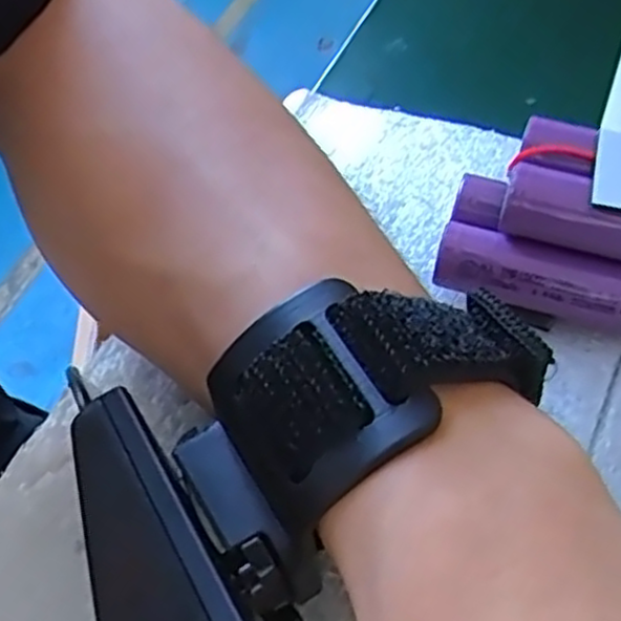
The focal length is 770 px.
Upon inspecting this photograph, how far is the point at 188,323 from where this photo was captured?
0.547 ft

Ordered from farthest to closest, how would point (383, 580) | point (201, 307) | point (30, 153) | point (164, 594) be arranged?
point (30, 153) → point (201, 307) → point (164, 594) → point (383, 580)

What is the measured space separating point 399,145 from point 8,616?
0.181 metres

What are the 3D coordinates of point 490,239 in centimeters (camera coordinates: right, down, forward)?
(4.8, -1.9, 20.7)

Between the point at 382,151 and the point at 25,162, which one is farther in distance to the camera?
the point at 382,151

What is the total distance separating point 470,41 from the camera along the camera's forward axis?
19.09 inches

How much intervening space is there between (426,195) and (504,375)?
116mm

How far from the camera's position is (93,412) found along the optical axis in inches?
6.68

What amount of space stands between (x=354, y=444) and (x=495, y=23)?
1.265 feet

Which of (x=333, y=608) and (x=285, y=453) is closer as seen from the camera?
(x=285, y=453)

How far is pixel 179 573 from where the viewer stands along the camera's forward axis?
0.141 m

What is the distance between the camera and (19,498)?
0.195 metres

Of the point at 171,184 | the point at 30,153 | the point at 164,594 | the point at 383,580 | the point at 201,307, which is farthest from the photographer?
the point at 30,153

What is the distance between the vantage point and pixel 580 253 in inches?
7.87

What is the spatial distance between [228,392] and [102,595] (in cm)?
4.8

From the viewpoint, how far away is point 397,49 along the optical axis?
1.829 feet

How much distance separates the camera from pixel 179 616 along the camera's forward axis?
0.136m

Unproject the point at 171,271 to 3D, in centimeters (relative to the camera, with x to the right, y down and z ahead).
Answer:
(-3.0, -0.8, 17.1)

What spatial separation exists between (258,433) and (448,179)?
14.1cm

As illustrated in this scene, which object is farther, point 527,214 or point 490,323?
point 527,214

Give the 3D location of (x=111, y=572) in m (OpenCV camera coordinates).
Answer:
(-0.039, 0.051, 0.149)

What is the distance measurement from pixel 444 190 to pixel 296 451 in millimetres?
140

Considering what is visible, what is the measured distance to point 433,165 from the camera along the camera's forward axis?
0.254 meters
